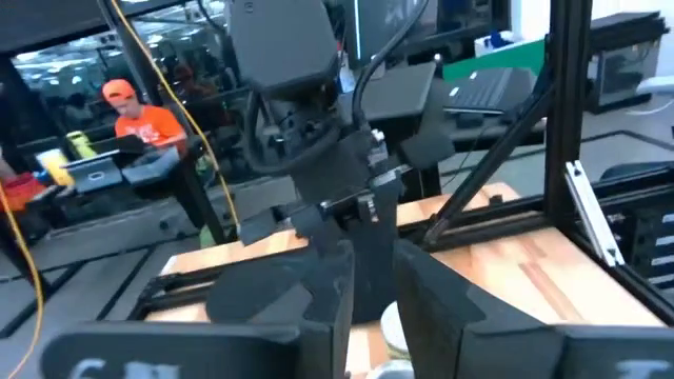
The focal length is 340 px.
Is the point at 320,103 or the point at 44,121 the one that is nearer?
the point at 320,103

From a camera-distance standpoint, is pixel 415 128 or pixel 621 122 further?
pixel 621 122

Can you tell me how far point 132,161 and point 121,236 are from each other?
1.817m

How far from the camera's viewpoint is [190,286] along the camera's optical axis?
0.639 m

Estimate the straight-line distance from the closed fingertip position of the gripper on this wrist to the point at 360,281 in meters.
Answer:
0.375

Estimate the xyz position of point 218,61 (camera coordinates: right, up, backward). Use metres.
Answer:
(-1.134, 1.228, -3.163)

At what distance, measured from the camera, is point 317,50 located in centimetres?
21.4

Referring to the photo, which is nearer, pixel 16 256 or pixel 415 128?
pixel 415 128

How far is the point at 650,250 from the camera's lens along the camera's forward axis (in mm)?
564

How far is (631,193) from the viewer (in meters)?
0.561

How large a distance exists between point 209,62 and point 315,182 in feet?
10.939

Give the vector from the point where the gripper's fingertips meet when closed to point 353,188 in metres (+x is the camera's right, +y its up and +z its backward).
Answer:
(0.001, 0.023, -0.185)

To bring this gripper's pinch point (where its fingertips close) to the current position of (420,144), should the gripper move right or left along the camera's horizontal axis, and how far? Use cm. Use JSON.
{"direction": "right", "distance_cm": 6.1}

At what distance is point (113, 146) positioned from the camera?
183.9cm

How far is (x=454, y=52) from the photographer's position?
3.483 m

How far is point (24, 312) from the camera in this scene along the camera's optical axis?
2416 mm

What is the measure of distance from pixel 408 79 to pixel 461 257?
2.812ft

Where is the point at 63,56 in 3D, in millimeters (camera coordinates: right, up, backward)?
(-2426, 1202, -2959)

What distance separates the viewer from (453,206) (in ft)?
1.775

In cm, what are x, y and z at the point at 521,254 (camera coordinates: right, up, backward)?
(27.9, -9.4, -52.1)

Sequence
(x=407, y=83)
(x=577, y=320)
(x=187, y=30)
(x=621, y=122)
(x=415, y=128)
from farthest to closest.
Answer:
(x=187, y=30) > (x=621, y=122) > (x=407, y=83) > (x=415, y=128) > (x=577, y=320)

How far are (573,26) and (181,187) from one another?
204.6 centimetres

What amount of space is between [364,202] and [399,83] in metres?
0.993

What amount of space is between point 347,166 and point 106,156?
6.058ft

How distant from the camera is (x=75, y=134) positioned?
78.49 inches

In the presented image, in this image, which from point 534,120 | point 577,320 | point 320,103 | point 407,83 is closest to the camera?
point 320,103

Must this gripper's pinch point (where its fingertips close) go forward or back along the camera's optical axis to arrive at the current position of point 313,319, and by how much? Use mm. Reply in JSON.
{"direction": "back", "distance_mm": 51}
